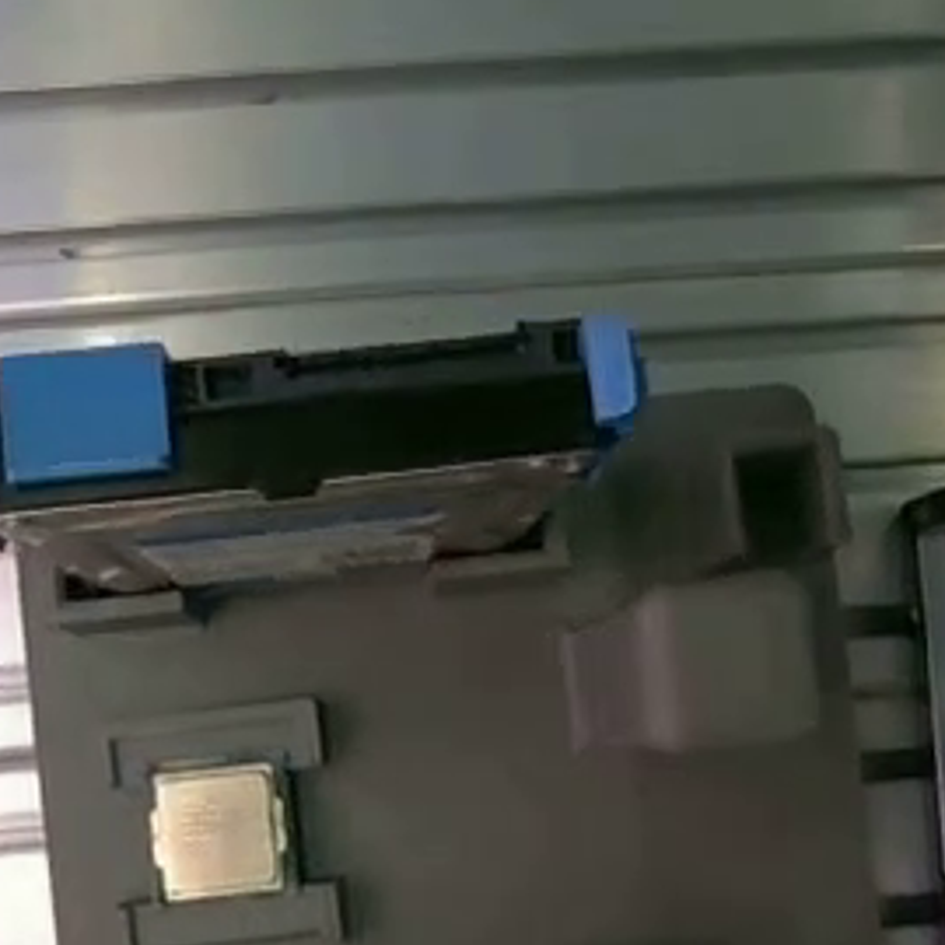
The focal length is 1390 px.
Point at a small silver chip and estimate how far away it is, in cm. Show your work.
Position in the image: (222, 813)
Endpoints: (151, 837), (284, 825)
Span in pixels = √((284 - 151)² + (837 - 825)²) = 134 px
Real span ≈ 3.4 cm
Distance = focal length · real span / span in pixels = 1390 · 3.4 / 134 = 35.3 cm
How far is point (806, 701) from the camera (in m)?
0.23
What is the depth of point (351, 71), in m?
0.38
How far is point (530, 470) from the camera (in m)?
0.23
